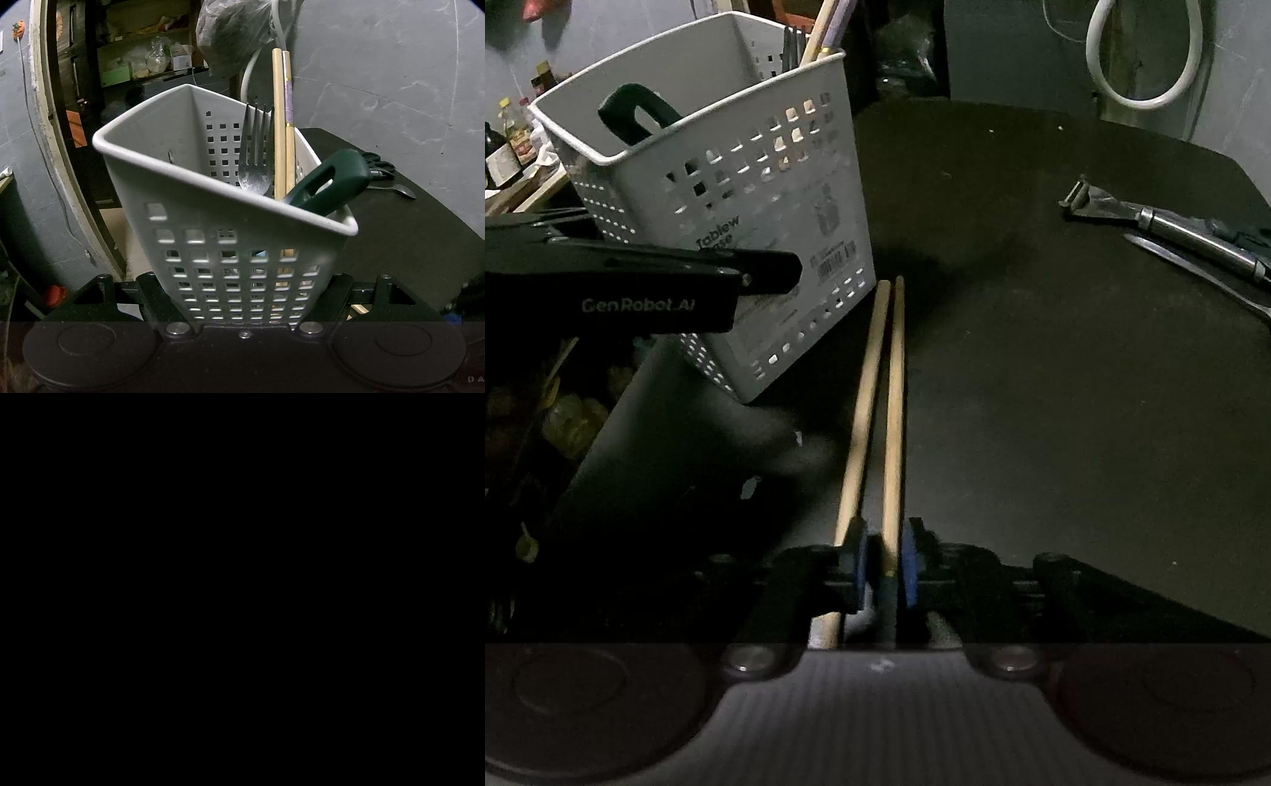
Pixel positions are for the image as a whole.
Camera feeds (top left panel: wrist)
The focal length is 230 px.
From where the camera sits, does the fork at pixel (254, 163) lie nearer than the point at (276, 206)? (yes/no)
No.
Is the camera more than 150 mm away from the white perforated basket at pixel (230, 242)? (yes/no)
No.
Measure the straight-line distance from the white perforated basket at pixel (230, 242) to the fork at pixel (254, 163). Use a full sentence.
A straight line from the white perforated basket at pixel (230, 242) to the fork at pixel (254, 163) would be 107 mm long.
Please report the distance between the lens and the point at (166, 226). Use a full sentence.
The point at (166, 226) has a depth from the camera of 70 mm.
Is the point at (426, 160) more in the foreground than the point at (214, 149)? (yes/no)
No.
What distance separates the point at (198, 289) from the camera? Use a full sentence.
The distance from the camera to the point at (198, 289) is 89 mm.
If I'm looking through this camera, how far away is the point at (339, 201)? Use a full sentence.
The point at (339, 201) appears at a camera distance of 71 mm.
